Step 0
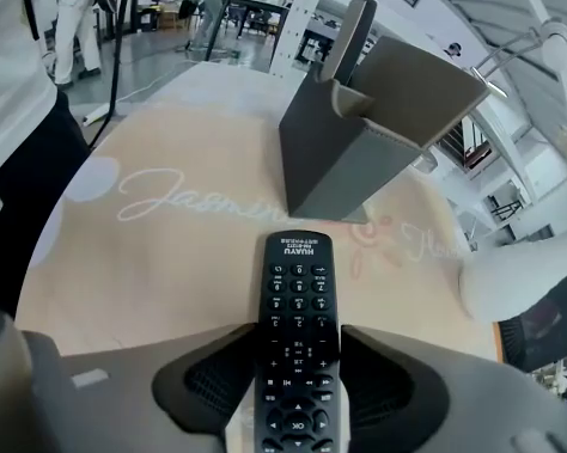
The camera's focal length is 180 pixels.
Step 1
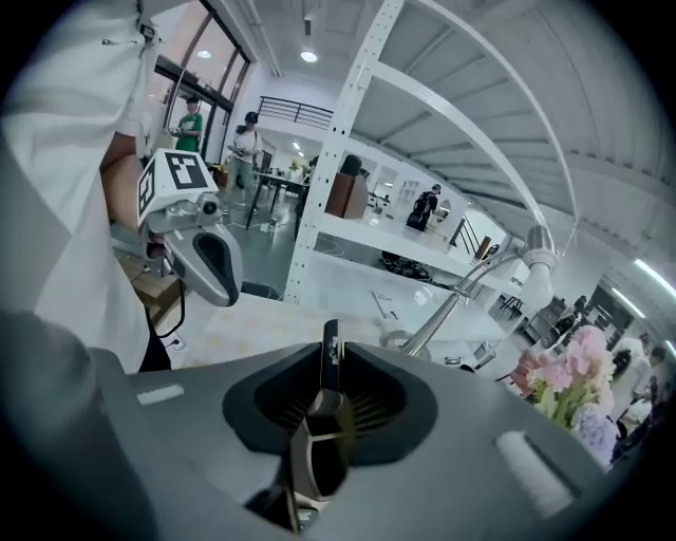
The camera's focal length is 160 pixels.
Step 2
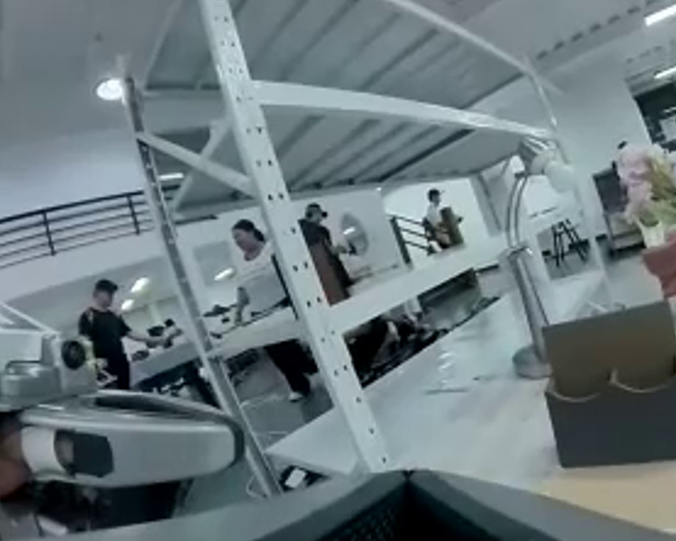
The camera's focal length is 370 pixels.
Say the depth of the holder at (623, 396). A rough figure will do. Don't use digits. Three hundred seven millimetres
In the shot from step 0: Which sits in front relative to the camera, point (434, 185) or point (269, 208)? Point (269, 208)
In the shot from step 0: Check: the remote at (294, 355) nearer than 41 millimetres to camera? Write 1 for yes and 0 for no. 0
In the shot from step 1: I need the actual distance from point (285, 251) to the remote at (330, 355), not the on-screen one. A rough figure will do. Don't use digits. One thousand nine hundred eighty-seven millimetres
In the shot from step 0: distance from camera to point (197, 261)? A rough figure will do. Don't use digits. One hundred twenty-four millimetres
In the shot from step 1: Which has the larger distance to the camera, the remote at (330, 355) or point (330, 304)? Point (330, 304)
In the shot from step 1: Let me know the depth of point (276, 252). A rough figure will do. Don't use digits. One thousand eight hundred eighty-six millimetres
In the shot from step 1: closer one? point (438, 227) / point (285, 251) Point (285, 251)
